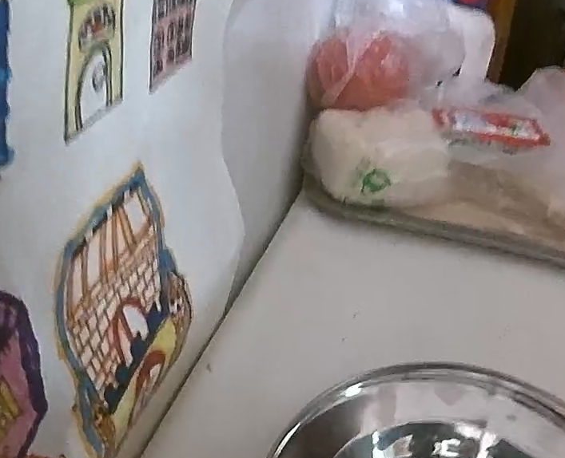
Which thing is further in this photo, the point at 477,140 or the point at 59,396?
the point at 477,140

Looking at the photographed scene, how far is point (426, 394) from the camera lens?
245mm

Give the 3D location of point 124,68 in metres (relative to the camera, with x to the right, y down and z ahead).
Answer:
(-0.049, -0.052, 0.180)

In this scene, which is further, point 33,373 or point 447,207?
point 447,207

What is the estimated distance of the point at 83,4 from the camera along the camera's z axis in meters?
0.15

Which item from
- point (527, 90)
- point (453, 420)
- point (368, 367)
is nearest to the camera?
point (453, 420)

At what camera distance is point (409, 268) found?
37.2 cm

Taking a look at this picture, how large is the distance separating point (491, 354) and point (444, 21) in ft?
0.82

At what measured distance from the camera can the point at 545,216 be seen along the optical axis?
38.7cm

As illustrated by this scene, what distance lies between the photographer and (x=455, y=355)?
0.31 metres

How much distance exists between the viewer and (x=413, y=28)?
1.329 ft

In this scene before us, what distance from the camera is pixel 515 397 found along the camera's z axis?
244 mm

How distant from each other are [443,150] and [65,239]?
27.7 cm

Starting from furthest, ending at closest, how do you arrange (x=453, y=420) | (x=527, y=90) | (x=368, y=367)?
(x=527, y=90) > (x=368, y=367) > (x=453, y=420)

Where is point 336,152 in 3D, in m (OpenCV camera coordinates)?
(0.035, -0.052, 0.395)

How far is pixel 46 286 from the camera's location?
0.16 meters

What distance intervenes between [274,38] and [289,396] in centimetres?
19.4

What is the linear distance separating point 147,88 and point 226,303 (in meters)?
0.16

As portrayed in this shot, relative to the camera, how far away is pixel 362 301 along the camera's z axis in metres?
0.34

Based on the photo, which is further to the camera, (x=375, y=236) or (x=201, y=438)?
(x=375, y=236)

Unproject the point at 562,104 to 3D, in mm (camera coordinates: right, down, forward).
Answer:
(212, -106, 422)

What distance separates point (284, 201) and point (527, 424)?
0.748 feet

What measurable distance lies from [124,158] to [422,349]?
0.19 meters
